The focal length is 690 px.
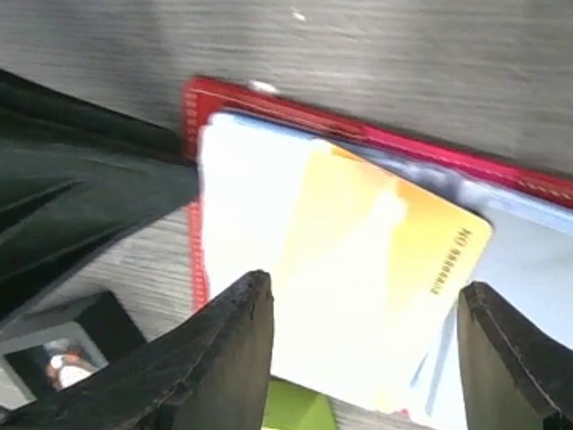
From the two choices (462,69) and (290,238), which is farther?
(290,238)

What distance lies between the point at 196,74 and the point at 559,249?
0.381 feet

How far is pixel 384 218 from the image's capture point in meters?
0.19

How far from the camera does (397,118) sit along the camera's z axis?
18.5 cm

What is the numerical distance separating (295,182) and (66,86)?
0.09 metres

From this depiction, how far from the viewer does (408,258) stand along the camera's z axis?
19.4 cm

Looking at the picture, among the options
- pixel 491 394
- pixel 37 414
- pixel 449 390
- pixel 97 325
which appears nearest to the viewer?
pixel 37 414

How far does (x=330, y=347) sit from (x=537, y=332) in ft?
0.41

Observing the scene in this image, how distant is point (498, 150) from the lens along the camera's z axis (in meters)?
0.17

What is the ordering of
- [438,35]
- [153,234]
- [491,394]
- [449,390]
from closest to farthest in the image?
1. [491,394]
2. [438,35]
3. [449,390]
4. [153,234]

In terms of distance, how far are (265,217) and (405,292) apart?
0.157 ft

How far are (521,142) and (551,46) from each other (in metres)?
0.03

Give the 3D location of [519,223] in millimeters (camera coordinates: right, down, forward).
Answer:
(62, 2, 176)

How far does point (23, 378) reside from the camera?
1.029 ft

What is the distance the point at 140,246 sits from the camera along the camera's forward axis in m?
0.26

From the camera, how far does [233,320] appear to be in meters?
0.12

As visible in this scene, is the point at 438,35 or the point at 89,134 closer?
the point at 438,35

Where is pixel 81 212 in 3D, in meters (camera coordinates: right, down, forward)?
(-0.056, -0.001, 0.199)

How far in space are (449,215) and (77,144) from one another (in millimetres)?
99

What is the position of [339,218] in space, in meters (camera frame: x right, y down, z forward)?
(0.016, 0.001, 0.199)

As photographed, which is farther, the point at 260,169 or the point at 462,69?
the point at 260,169

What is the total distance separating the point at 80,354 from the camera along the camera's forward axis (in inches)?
11.29

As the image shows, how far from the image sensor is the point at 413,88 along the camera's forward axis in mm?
178
